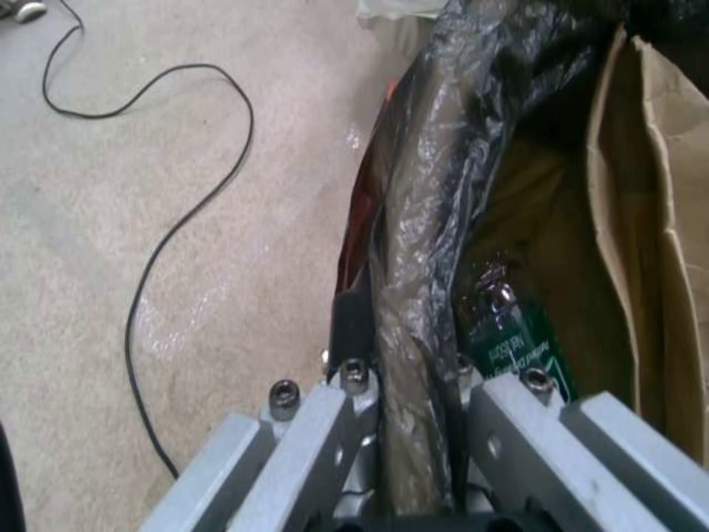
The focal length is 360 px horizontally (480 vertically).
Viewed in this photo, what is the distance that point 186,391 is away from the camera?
0.50m

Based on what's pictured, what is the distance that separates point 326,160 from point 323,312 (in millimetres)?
265

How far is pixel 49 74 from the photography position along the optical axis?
933mm

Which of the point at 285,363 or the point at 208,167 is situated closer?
the point at 285,363

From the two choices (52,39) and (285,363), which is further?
(52,39)

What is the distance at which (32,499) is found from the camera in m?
0.45

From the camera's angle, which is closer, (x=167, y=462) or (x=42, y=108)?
(x=167, y=462)

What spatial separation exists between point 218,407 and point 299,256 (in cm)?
21.4

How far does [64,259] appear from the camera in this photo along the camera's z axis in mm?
634

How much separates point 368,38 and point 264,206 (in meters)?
0.49

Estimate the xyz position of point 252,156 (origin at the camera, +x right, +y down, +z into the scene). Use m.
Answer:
(-0.201, -0.172, 0.730)

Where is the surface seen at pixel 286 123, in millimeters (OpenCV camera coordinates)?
(-141, -237, 774)

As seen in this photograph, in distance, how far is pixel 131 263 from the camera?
61.9 cm

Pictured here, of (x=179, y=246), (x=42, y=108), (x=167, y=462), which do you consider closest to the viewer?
(x=167, y=462)

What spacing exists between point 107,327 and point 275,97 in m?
0.49

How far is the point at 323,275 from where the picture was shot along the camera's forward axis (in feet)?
1.90

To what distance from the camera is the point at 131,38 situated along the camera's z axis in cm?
100.2

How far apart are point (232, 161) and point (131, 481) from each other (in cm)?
45.7

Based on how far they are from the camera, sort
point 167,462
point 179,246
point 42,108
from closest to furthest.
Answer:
point 167,462, point 179,246, point 42,108

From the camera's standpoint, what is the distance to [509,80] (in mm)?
126

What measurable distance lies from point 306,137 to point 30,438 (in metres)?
0.57

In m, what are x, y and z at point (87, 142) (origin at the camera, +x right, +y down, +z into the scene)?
(-0.587, -0.212, 0.791)

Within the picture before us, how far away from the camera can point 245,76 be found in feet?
2.87
